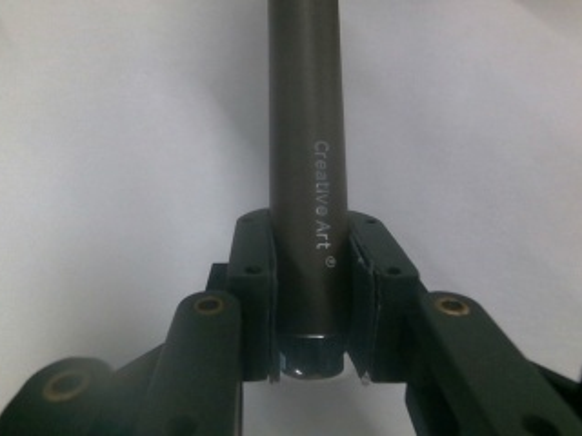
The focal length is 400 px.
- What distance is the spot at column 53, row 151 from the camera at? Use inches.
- 5.6 inches
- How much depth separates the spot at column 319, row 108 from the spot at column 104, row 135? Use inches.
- 2.6 inches
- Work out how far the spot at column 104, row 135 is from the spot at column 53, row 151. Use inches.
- 0.8 inches
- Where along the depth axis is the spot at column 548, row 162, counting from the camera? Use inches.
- 5.8 inches
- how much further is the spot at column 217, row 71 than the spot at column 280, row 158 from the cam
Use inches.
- 3.2 inches
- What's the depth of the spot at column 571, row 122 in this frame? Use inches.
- 6.1 inches
